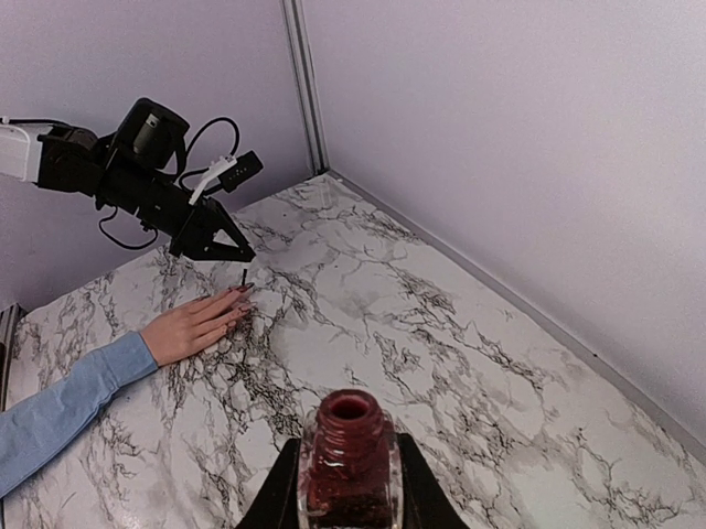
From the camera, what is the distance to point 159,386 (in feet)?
1.353

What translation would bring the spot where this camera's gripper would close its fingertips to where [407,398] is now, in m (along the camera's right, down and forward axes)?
(0.064, 0.089, 0.276)

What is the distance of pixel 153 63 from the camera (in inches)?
21.61

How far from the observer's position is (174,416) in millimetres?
380

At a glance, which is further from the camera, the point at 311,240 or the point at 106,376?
the point at 311,240

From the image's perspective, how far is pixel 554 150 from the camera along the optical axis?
0.338m

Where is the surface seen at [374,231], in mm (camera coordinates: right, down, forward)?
(49, -46, 595)

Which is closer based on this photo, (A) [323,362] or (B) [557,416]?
(B) [557,416]

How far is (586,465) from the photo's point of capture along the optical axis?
27.4cm

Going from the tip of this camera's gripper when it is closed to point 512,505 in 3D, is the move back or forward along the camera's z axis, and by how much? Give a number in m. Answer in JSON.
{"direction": "forward", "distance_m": 0.172}

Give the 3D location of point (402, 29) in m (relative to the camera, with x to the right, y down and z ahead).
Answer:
(0.078, -0.309, 0.439)

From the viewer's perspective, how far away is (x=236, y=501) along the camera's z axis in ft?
0.986

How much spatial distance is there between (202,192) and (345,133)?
1.193 ft

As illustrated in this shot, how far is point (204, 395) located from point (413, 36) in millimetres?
510

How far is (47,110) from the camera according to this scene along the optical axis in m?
0.482

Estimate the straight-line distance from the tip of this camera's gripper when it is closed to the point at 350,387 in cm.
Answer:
30.6

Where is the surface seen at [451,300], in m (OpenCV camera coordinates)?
(0.136, 0.049, 0.465)

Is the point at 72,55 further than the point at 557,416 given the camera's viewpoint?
Yes

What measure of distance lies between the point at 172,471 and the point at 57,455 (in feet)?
0.579

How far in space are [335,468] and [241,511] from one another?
0.995 ft

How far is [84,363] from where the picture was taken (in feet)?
1.274

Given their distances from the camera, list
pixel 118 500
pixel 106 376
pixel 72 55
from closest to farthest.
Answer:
pixel 118 500 → pixel 106 376 → pixel 72 55

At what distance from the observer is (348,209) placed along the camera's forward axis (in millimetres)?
652

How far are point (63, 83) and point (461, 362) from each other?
29.03 inches

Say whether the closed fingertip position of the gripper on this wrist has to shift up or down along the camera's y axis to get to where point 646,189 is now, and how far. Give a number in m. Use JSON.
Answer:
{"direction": "up", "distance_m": 0.116}

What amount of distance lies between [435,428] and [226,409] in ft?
0.726

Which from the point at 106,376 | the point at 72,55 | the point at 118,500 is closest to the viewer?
the point at 118,500
